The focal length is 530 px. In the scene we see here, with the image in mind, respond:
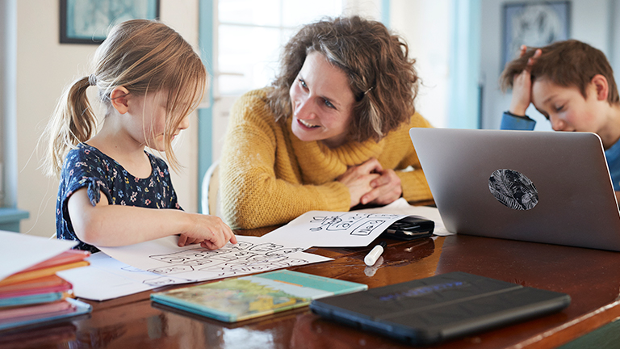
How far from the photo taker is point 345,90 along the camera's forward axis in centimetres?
139

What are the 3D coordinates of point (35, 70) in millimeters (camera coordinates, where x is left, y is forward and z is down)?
(1062, 2068, -402)

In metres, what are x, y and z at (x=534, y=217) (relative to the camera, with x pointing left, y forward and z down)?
(-0.39, 0.93, 0.08)

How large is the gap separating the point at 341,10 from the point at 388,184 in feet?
6.72

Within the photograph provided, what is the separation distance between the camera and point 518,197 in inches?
36.4

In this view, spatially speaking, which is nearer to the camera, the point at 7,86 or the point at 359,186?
the point at 359,186

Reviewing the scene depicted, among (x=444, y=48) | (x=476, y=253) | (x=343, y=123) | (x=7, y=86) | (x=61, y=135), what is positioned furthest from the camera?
(x=444, y=48)

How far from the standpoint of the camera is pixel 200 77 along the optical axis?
1.08 m

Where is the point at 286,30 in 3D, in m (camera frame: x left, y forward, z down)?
(0.13, 3.03, -0.82)

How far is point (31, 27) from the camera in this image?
6.72 ft

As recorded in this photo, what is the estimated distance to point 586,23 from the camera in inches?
175

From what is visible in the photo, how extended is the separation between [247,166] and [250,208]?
0.42 feet

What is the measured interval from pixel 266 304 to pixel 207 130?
213 cm

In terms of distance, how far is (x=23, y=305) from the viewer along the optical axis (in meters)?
0.52

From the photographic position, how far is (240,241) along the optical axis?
98cm

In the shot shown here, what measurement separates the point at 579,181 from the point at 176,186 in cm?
199

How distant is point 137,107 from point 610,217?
84 centimetres

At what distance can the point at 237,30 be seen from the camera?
2.80 meters

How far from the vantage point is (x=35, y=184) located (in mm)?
2090

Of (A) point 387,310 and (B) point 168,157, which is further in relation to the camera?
(B) point 168,157

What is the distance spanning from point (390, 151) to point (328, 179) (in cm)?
26

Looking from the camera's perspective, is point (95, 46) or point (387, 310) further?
point (95, 46)

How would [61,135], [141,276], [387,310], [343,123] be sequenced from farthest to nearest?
[343,123], [61,135], [141,276], [387,310]
